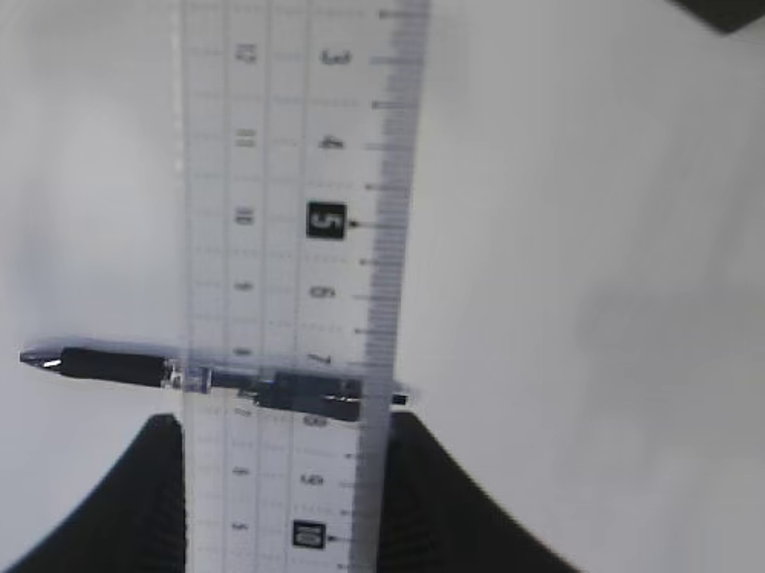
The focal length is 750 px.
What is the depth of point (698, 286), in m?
0.30
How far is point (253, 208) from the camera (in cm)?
9.9
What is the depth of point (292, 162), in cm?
9.6
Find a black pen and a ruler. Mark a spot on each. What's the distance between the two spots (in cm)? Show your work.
Black pen: at (320, 394), depth ≈ 10.8 cm
Ruler: at (303, 32), depth ≈ 9.1 cm
Gap in the image plane ≈ 4.7 cm
Depth gap = 10.8 − 9.1 = 1.7 cm
Straight-line distance = √(gap in the image plane² + depth gap²) = √(4.7² + 1.7²) = 5.0 cm
